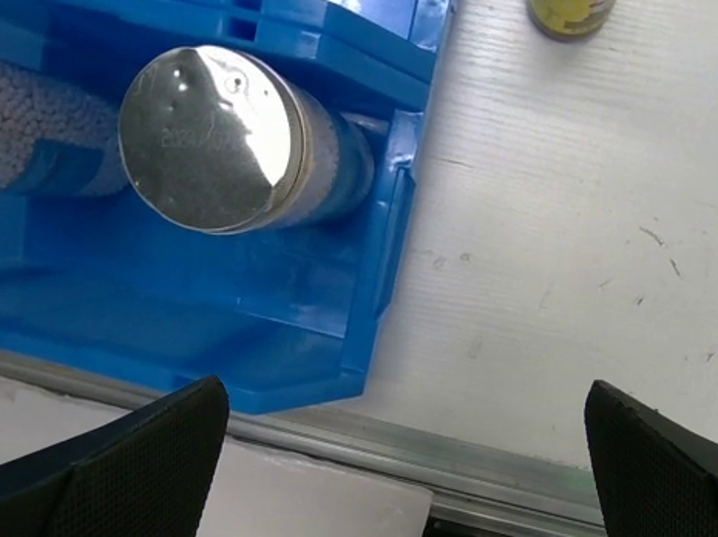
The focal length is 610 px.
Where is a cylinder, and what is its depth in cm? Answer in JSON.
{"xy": [232, 151], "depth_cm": 18.7}
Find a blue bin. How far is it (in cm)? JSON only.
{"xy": [94, 286], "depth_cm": 34.3}
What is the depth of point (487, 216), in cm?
33.6
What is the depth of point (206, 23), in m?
0.221
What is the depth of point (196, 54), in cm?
18.3
